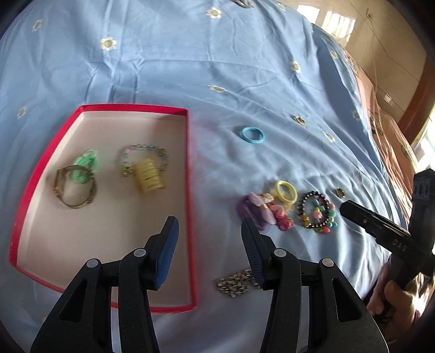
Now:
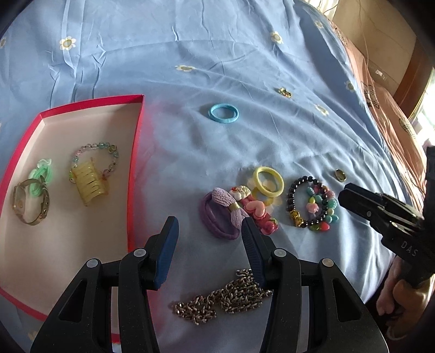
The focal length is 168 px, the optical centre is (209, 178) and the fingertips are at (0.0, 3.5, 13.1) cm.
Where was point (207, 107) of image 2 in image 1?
[239, 128]
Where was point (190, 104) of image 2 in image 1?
[226, 123]
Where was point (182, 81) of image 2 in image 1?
[216, 101]
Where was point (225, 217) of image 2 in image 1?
[255, 214]
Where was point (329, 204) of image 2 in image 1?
[330, 213]
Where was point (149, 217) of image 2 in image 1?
[199, 210]
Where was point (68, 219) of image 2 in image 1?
[120, 206]
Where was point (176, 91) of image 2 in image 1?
[213, 110]
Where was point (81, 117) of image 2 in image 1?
[125, 118]
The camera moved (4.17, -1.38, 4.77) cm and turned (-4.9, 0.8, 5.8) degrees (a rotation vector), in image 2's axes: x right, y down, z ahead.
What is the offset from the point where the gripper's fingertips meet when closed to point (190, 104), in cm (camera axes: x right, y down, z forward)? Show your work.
Match in image 1: (226, 123)
Lens distortion: small
With the camera's turn undone = (226, 123) rotated by (4.9, -0.8, -5.8) degrees = (218, 105)
Shift in x = 218 − 190 = 28 px
Pixels from centre = 218 − 209 = 9 px
Depth = (focal length × move right − pixels from centre × move ahead) ÷ shift = (168 × 4.17 − 9 × 4.77) ÷ 28 = (700.56 − 42.93) ÷ 28 = 657.63 ÷ 28 = 23.5 cm
Right of the camera ≈ -2.8 cm
Down from the camera ≈ -11.2 cm
Offset = (right, down, depth) − fingertips = (-2.8, -11.2, 23.5) − (0.0, 3.5, 13.1) = (-2.8, -14.7, 10.4) cm
Between the fingers? no
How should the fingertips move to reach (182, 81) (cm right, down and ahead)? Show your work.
Match in image 1: (216, 101)
Lens distortion: too large to triangulate
Estimated depth ≈ 26.3 cm
Right of the camera ≈ -5.0 cm
Down from the camera ≈ -17.4 cm
Offset = (right, down, depth) − fingertips = (-5.0, -17.4, 26.3) − (0.0, 3.5, 13.1) = (-5.0, -20.9, 13.2) cm
Between the fingers? no
